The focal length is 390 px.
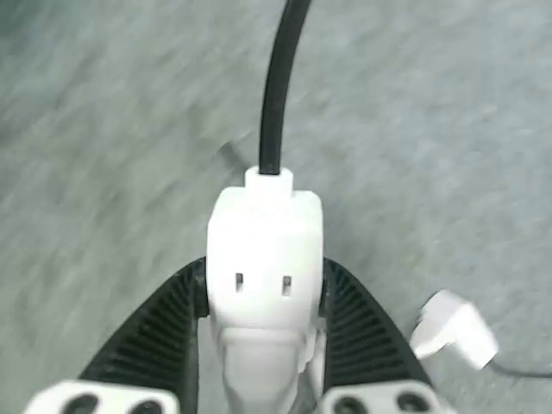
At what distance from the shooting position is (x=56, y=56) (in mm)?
186

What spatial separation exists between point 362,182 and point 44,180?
173mm

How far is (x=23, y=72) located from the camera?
0.600ft

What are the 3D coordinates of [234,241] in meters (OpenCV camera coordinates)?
(-0.014, 0.010, 0.113)

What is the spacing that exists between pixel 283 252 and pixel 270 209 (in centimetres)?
1.4

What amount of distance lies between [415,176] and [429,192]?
0.016m

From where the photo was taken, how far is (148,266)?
20.8 cm

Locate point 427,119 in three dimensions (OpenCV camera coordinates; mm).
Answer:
(92, -56, 249)

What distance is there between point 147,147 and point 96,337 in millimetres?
103

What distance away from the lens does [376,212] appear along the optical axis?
0.807 feet

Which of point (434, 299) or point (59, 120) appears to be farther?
point (434, 299)

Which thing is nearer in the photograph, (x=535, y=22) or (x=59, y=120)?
(x=59, y=120)

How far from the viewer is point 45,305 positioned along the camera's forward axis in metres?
0.196

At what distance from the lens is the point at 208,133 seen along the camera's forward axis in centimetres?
21.0

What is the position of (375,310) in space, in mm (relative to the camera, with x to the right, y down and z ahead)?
(24, 27, 103)

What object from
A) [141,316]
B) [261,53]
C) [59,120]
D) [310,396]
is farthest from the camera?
[310,396]

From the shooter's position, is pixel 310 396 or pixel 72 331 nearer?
pixel 72 331

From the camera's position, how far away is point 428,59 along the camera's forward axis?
24.4cm

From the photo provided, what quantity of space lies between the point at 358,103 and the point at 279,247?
0.149 m

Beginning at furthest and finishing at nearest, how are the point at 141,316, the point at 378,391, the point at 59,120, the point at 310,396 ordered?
the point at 310,396, the point at 59,120, the point at 141,316, the point at 378,391

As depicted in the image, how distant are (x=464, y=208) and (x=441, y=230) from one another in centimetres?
2.3

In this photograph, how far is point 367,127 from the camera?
9.34 inches

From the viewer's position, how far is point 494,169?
270 millimetres
